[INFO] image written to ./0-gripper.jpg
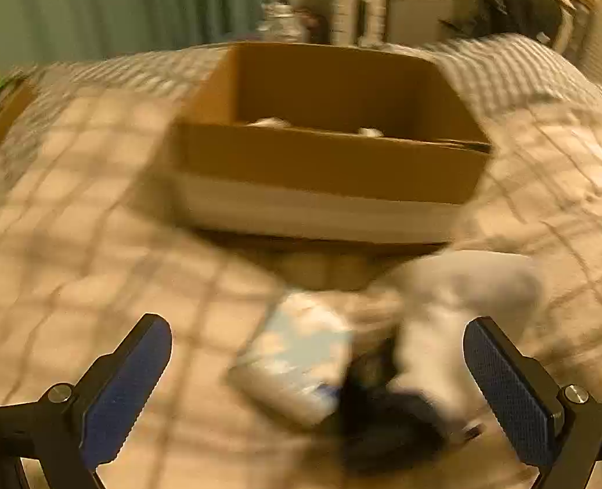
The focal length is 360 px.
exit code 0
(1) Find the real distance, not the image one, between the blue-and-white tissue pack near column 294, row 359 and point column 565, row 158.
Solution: 32.8 cm
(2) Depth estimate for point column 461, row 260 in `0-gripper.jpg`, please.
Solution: 18.2 cm
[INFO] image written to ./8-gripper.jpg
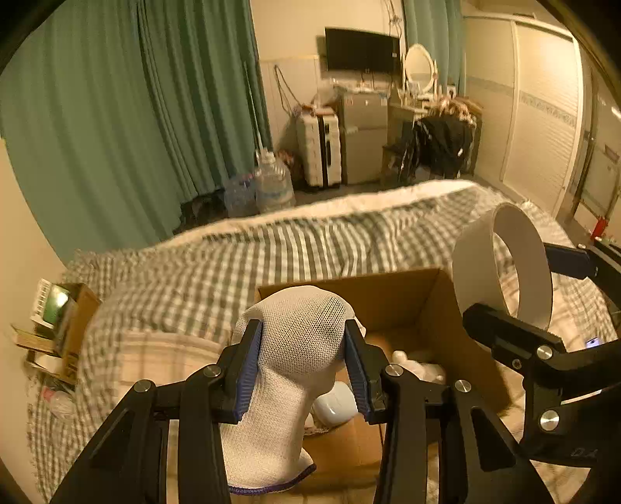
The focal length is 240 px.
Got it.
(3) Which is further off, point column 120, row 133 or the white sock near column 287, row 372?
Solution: point column 120, row 133
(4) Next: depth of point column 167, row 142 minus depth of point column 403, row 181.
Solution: 36.5 cm
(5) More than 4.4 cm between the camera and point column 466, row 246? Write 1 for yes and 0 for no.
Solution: 1
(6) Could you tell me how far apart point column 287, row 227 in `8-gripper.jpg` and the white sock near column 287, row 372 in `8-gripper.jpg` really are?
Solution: 37.5 cm
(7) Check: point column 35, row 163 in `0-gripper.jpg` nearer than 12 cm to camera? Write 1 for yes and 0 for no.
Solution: 0
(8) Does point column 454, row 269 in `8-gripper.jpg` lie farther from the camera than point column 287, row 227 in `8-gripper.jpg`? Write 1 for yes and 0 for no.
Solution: 0
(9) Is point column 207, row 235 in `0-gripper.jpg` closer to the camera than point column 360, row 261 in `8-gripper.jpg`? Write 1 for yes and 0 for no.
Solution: 1
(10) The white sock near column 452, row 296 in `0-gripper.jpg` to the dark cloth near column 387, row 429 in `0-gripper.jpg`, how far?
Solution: 7.3 cm
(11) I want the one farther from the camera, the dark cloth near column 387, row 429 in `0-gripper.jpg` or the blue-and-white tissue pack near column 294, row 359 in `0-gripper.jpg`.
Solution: the blue-and-white tissue pack
